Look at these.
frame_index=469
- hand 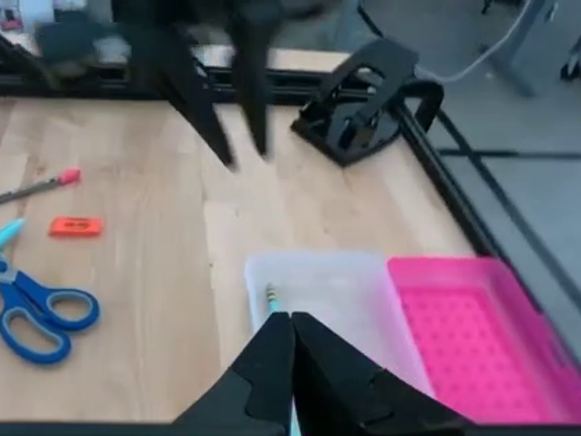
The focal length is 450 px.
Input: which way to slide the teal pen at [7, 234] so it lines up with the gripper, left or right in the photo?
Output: right
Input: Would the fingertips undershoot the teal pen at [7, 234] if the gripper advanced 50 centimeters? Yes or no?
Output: no
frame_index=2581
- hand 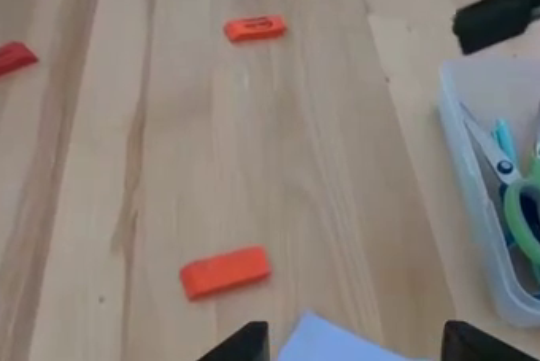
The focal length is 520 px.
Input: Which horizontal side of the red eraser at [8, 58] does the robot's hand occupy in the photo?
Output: right
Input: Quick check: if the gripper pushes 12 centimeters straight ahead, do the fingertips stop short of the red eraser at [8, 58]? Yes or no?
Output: yes
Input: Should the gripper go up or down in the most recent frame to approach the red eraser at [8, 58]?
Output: up
